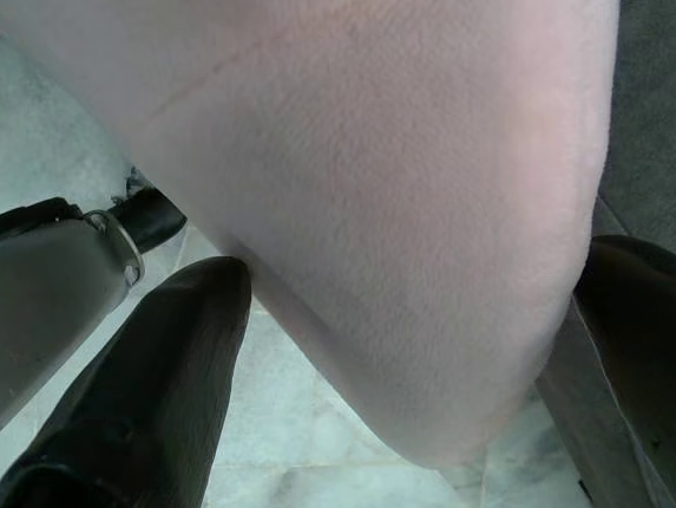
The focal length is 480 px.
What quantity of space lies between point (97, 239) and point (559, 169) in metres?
0.325

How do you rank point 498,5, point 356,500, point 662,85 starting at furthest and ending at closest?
point 356,500 > point 662,85 > point 498,5

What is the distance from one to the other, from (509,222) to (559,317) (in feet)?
0.081

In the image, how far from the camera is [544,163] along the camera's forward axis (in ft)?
0.219

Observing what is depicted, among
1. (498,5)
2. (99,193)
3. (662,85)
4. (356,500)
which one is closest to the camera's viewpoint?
(498,5)

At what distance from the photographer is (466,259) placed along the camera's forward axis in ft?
0.233

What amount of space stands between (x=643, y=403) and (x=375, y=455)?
2.466 ft

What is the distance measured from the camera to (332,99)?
62mm

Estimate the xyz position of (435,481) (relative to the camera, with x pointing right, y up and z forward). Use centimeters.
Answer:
(16.3, -37.7, 80.5)

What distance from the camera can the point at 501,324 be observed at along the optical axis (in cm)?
7.7

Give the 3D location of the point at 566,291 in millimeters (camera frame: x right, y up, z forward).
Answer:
(38, -6, 80)

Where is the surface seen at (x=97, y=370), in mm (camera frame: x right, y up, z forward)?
(-33, -16, 64)

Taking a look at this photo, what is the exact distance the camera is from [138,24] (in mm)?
66

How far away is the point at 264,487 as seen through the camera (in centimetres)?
75.6

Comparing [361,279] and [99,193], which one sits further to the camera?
[99,193]

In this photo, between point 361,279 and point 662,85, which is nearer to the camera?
point 361,279

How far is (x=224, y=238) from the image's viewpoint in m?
0.094

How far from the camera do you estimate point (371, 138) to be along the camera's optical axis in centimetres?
6.4

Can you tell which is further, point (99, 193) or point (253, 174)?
point (99, 193)

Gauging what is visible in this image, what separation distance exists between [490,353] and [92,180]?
0.684 meters

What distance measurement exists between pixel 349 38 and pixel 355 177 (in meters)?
0.018

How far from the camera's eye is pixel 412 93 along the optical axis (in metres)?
0.061
